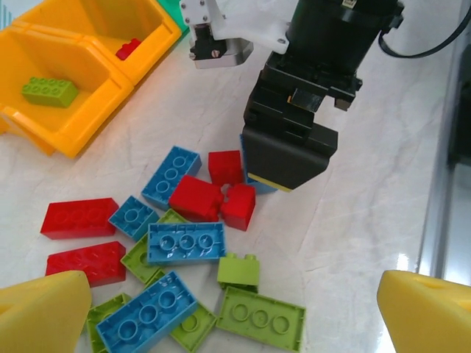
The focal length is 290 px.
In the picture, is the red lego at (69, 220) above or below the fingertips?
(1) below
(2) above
2
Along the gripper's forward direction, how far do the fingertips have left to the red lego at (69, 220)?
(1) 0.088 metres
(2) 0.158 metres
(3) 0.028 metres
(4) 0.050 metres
2
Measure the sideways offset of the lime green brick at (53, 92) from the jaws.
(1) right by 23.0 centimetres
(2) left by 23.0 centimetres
2
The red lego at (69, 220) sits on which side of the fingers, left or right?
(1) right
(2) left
2
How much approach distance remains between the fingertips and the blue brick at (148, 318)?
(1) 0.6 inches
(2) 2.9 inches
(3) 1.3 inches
2
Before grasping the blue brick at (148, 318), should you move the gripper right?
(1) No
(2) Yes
1
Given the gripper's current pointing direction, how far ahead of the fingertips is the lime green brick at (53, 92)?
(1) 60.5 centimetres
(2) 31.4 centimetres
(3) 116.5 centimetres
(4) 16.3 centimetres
2
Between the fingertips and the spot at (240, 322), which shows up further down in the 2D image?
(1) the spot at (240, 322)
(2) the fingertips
1
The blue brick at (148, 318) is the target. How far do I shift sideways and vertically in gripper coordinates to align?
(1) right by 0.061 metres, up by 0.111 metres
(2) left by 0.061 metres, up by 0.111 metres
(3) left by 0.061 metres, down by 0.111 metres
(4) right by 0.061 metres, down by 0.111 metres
3
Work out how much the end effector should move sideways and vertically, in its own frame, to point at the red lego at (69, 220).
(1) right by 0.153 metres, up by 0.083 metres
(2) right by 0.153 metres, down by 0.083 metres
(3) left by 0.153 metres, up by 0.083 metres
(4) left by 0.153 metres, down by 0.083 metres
4
